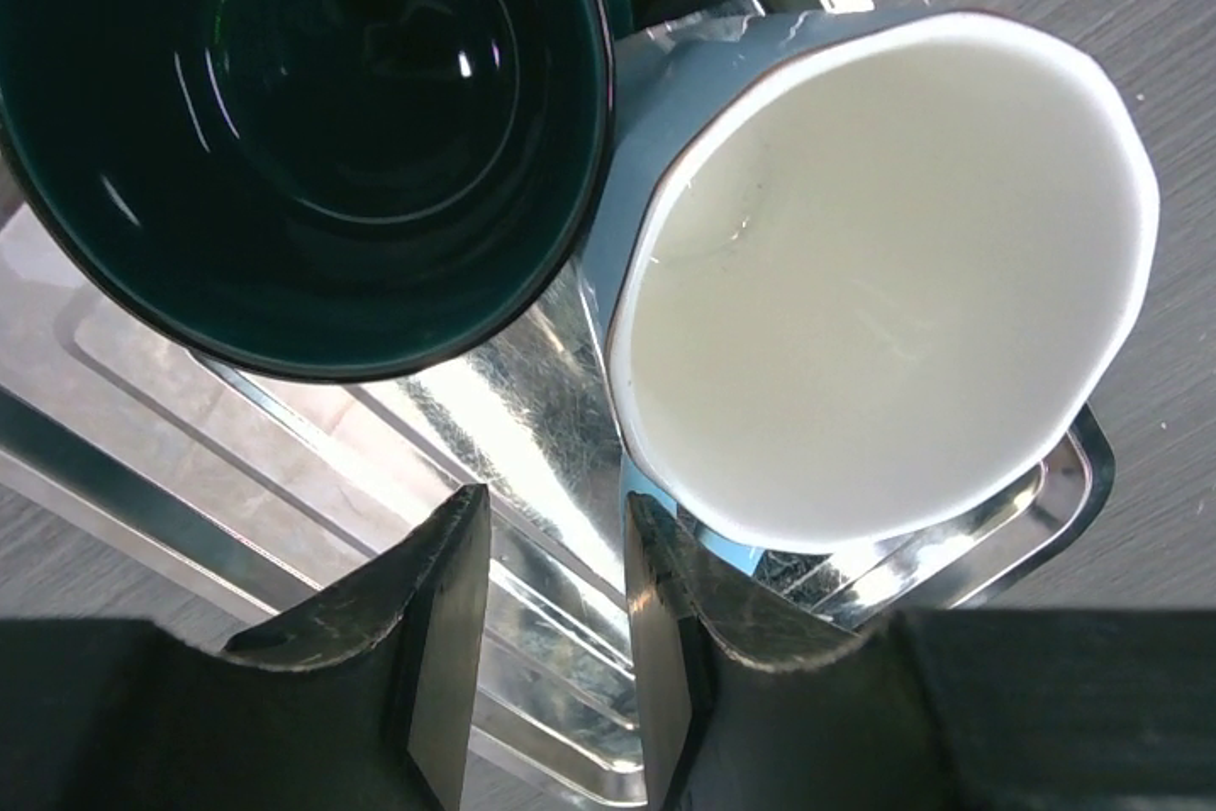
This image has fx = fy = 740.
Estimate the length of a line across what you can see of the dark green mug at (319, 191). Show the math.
Real span: about 7.9 cm
Edges: (22, 191), (597, 191)
Span in the image = 597 - 22 = 575 px
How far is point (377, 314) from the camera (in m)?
0.131
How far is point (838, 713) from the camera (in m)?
0.043
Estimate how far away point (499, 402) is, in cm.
23.0
